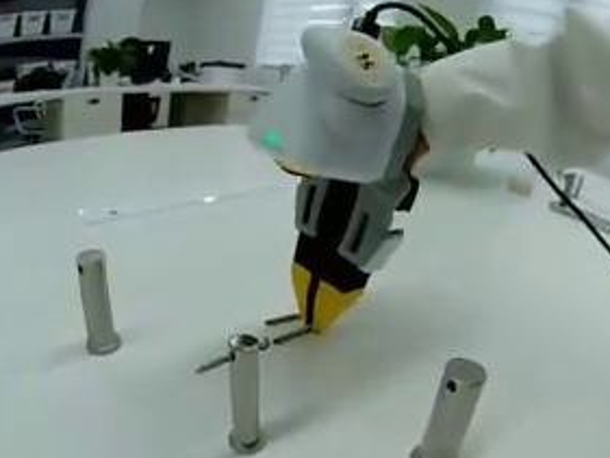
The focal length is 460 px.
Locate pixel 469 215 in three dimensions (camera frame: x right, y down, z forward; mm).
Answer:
(251, -24, 673)

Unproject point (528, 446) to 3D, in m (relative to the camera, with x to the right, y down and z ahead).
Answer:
(0.129, 0.126, 0.224)

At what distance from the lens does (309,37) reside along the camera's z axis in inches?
7.94

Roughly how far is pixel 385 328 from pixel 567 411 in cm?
15.0

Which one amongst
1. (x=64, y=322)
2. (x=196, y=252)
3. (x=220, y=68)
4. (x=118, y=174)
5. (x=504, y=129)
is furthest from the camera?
(x=220, y=68)

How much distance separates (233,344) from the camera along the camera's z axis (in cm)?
19.6

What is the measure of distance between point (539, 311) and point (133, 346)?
356mm

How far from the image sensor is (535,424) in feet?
0.795

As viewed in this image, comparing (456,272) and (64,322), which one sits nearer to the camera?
(64,322)

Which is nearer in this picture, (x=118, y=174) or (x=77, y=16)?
(x=118, y=174)

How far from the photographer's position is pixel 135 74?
128.83 inches

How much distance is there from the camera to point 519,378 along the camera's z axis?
289mm

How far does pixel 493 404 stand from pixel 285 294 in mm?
188

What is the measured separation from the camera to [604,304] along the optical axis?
426mm

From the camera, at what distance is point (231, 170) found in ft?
2.523

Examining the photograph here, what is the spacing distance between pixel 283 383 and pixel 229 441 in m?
0.060

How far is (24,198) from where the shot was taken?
1.848ft

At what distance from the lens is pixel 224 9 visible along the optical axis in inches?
179.84

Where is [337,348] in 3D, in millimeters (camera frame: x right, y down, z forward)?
(22, 82, 311)

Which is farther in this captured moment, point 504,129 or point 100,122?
point 100,122

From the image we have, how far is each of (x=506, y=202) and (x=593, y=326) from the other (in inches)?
18.42

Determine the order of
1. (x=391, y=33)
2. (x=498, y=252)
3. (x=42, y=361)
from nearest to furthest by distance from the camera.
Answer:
1. (x=42, y=361)
2. (x=498, y=252)
3. (x=391, y=33)

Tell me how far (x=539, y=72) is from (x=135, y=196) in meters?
0.512
